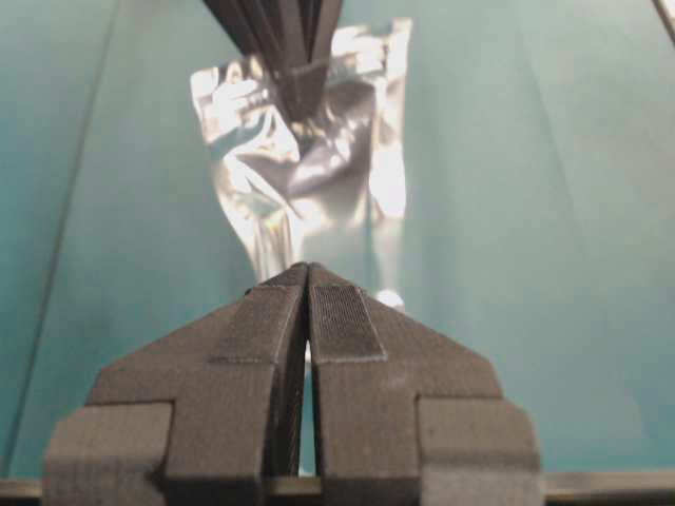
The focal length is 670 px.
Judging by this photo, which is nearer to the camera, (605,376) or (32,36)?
(605,376)

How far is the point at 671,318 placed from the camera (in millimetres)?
378

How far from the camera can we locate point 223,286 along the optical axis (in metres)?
0.394

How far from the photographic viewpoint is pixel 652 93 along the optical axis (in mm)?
478

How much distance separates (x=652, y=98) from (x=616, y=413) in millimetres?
245

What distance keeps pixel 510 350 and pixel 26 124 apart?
345mm

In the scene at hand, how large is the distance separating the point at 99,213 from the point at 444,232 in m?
0.214

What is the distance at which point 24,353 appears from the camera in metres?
0.363

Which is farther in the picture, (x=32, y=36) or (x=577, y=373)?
(x=32, y=36)

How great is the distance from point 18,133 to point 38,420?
0.205 meters

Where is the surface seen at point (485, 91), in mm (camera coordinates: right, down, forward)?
(114, -112, 476)

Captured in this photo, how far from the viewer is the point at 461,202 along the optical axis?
42.3 centimetres

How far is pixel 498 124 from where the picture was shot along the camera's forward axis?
459 mm

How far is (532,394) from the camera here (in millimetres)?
355

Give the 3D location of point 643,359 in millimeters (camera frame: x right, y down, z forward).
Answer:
(174, 61, 365)

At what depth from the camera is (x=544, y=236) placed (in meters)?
0.408
